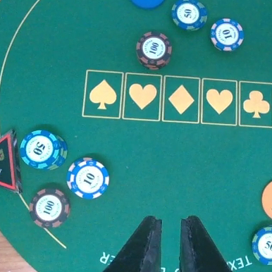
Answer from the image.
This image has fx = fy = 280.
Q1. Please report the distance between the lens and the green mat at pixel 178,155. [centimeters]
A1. 31.1 cm

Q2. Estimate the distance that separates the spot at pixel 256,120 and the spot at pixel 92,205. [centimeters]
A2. 21.2 cm

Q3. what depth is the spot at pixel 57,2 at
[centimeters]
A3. 34.1 cm

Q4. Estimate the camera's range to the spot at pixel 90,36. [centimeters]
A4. 33.4 cm

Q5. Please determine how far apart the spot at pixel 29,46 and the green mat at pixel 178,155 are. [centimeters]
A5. 21.4 cm

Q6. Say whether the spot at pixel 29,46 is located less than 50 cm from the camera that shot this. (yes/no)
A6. yes

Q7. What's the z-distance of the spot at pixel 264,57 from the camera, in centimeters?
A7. 32.3 cm

